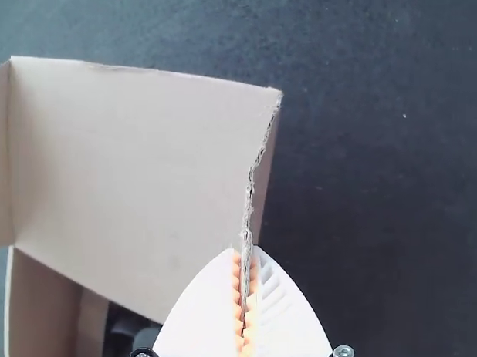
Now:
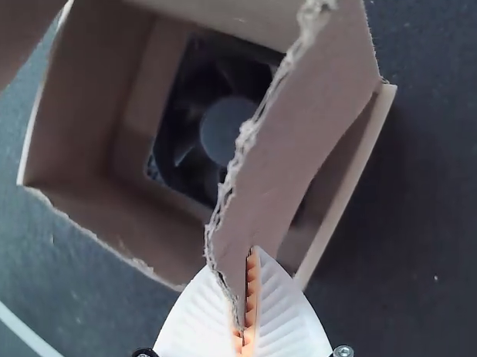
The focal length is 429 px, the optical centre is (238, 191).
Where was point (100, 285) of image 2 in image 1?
out of view
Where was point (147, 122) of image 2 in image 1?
[96, 332]
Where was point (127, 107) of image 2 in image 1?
[79, 319]
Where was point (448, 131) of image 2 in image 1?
[342, 328]
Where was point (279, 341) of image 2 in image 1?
moved
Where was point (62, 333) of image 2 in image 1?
out of view
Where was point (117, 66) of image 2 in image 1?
[62, 292]
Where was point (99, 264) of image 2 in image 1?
out of view
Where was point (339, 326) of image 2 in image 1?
out of view
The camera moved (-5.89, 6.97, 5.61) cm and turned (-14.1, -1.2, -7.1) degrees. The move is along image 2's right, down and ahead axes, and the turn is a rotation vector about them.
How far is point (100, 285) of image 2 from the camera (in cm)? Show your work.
Same point in image 1: out of view, so can't triangulate
Depth: about 32.9 cm
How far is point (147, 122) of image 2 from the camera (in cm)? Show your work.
Same point in image 1: (96, 332)
Lens distortion: too large to triangulate
Depth: about 28.8 cm
